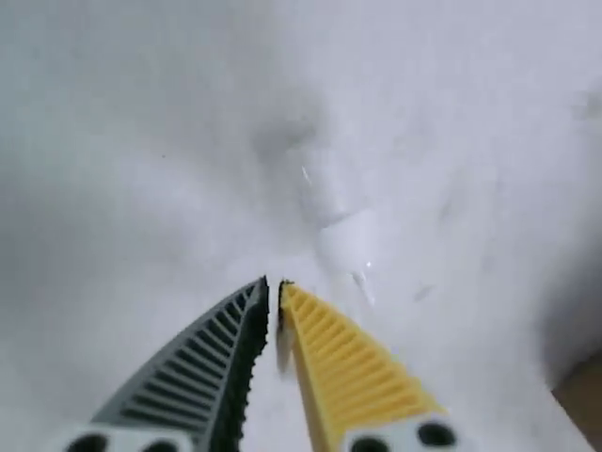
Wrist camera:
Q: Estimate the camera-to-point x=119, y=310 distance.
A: 155 mm
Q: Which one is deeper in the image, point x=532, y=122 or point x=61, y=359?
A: point x=61, y=359
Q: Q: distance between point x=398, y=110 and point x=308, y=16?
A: 38 mm
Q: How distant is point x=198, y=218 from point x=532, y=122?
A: 110 mm
